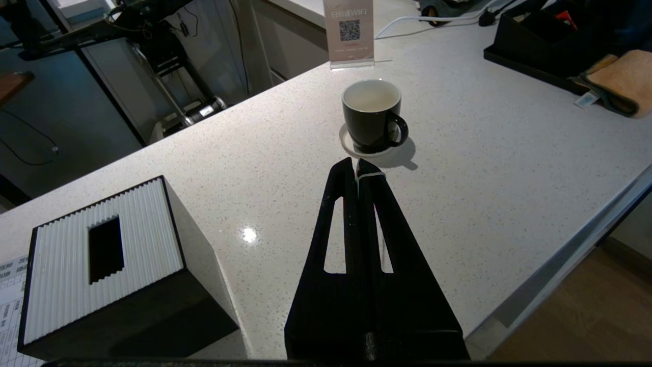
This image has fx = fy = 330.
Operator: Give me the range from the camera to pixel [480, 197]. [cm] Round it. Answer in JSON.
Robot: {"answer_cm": 48}
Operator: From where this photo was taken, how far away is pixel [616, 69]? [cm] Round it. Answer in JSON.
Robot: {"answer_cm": 58}
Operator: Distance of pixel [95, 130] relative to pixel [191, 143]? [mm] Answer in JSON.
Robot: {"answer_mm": 1218}
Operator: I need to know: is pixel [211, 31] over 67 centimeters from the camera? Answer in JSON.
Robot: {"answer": true}
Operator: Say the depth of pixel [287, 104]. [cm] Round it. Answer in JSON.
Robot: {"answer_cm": 68}
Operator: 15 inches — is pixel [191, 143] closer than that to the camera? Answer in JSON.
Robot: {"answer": false}
